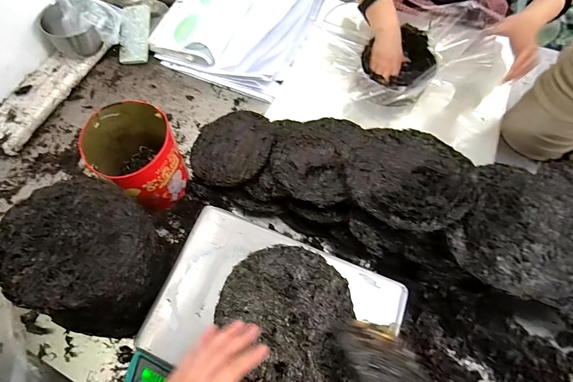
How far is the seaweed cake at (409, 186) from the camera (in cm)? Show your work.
Edges: (343, 170), (474, 170)
Actual size ≈ 22.6 cm
Size in the image = 474 - 343 = 131 px
Focal length ≈ 320 px
Depth = focal length · actual size / size in the image = 320 · 22.6 / 131 = 55.2 cm
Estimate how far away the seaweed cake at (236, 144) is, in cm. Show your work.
Edges: (191, 149), (271, 148)
Actual size ≈ 18.1 cm
Size in the image = √((271 - 191)² + (149 - 148)²) = 80 px
Depth = focal length · actual size / size in the image = 320 · 18.1 / 80 = 72.4 cm
